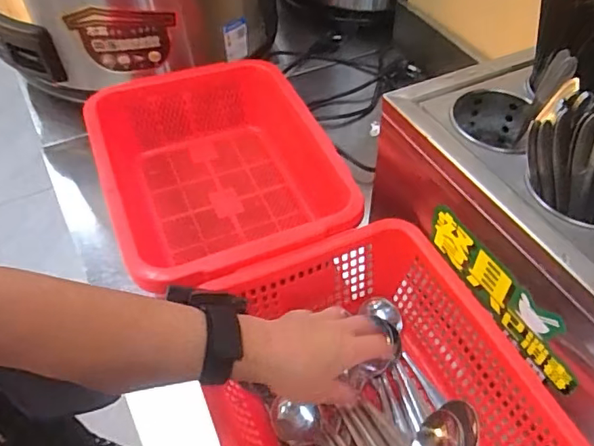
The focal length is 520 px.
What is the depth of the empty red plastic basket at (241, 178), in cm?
65.8
